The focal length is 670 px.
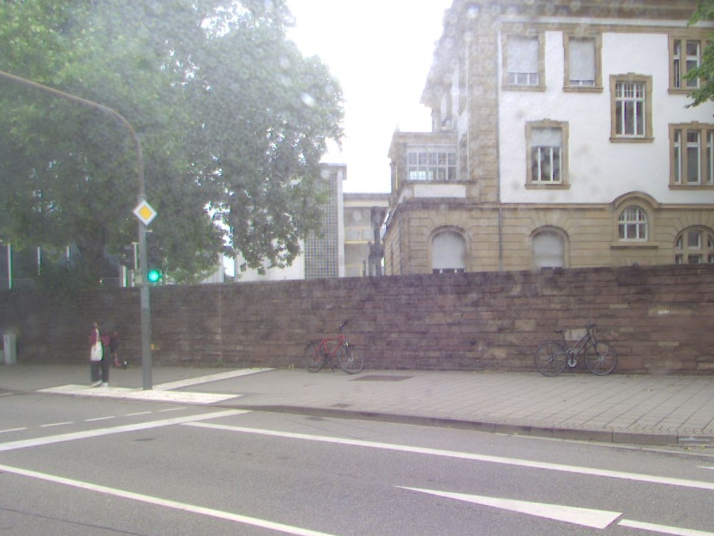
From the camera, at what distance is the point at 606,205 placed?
30.4m

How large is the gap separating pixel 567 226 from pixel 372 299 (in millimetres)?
16809

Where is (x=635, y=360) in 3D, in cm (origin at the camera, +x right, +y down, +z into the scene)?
(593, 188, 1378)

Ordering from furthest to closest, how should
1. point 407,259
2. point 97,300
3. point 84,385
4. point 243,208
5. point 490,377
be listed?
point 407,259, point 243,208, point 97,300, point 84,385, point 490,377

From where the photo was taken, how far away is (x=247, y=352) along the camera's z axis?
18596 mm

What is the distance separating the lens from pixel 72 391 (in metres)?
15.5

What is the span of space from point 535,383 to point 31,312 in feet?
57.4

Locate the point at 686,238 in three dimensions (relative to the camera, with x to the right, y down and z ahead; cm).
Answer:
(1558, -135, 3070)

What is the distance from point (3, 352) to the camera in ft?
76.0

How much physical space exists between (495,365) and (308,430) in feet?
23.1

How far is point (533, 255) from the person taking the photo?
30794 mm

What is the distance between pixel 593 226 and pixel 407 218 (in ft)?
28.5

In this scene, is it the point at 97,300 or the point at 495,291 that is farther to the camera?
the point at 97,300

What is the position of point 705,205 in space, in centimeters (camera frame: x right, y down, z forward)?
(1635, -285, 3049)

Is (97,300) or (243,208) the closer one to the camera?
(97,300)

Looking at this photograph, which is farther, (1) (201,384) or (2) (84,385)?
(2) (84,385)

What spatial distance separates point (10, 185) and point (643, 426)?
54.7 feet

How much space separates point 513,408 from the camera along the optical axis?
33.7 ft

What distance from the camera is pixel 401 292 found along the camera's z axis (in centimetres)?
1641

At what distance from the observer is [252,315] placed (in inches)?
733

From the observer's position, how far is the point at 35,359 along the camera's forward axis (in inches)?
901

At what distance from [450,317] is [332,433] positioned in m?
7.22

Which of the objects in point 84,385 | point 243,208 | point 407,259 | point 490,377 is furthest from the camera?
point 407,259
